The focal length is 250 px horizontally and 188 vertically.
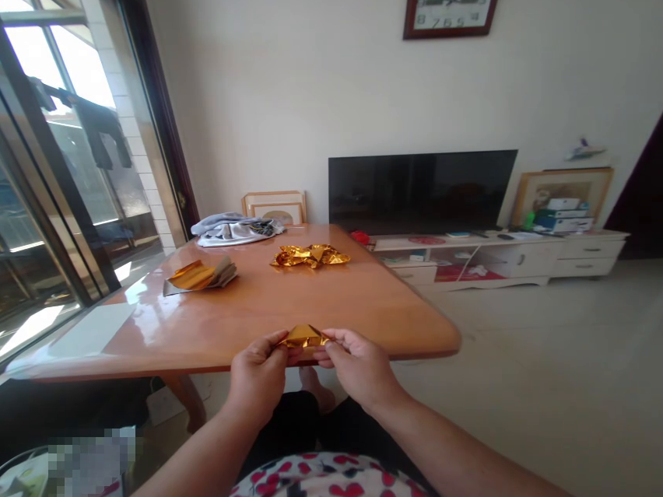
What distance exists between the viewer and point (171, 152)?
134.8cm

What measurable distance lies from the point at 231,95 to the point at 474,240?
6.803ft

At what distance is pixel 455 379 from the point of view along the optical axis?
107.1 centimetres

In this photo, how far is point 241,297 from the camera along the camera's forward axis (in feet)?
1.995

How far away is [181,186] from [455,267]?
223.2 cm

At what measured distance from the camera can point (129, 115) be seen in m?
1.245

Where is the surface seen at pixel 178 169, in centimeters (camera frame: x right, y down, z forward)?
(-97.0, -66.4, 143.1)

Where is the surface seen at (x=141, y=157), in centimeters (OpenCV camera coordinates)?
(-120.7, -77.1, 139.8)

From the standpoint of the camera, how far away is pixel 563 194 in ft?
7.624

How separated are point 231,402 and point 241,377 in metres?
0.033

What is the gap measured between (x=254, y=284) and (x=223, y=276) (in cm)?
9.2

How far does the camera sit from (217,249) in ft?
4.047

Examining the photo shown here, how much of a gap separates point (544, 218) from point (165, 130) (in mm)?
2870

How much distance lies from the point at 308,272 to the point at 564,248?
227.6 cm

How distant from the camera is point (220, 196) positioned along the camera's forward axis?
5.846 ft

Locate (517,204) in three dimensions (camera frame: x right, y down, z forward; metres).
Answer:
(1.496, -0.485, 2.306)

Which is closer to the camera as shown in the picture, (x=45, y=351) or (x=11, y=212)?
(x=45, y=351)

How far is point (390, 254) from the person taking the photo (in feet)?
6.114

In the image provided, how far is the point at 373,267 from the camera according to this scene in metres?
0.821
